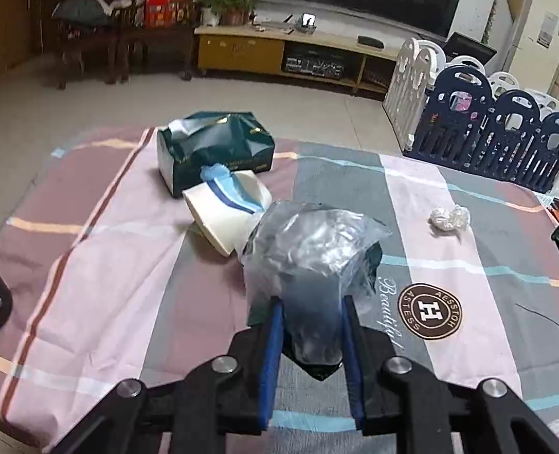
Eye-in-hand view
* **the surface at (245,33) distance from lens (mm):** 1883
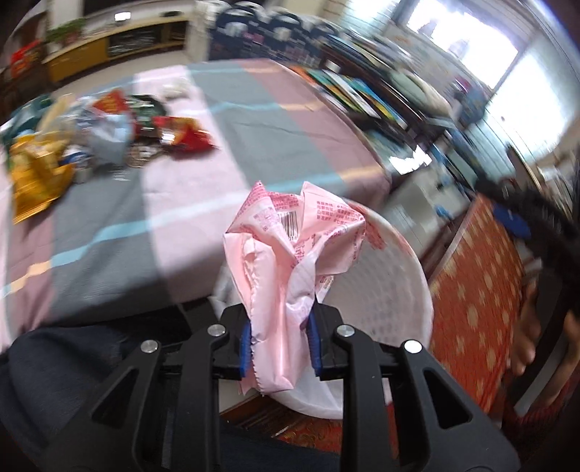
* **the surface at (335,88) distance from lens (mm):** 493
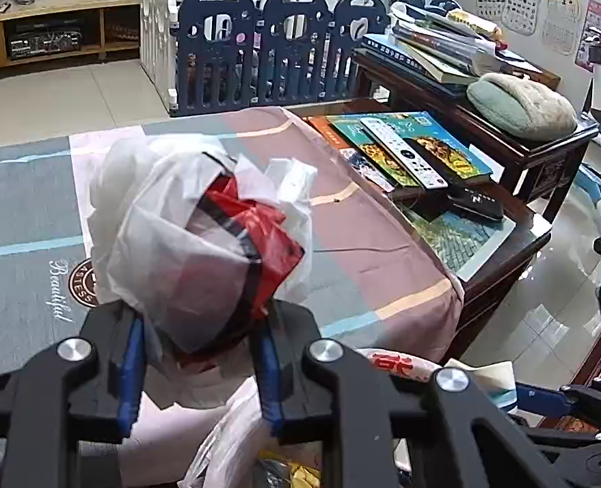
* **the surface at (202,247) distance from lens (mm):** 89
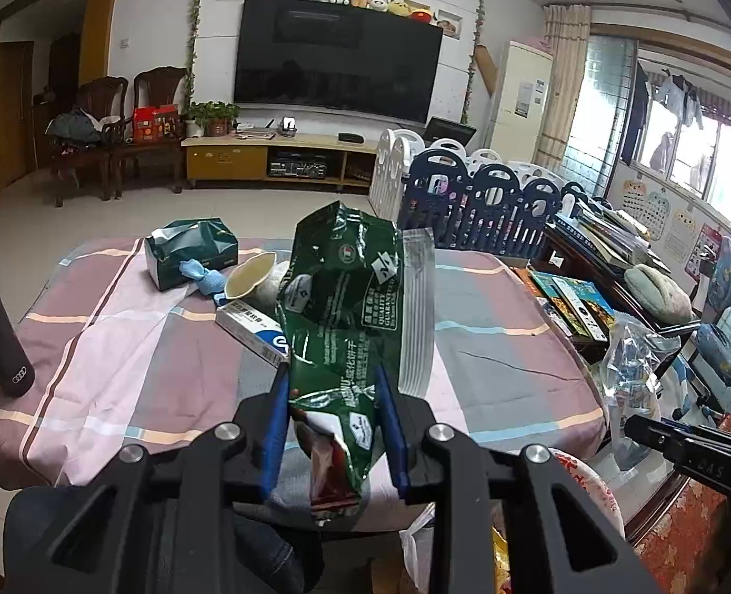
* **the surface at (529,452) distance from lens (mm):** 67
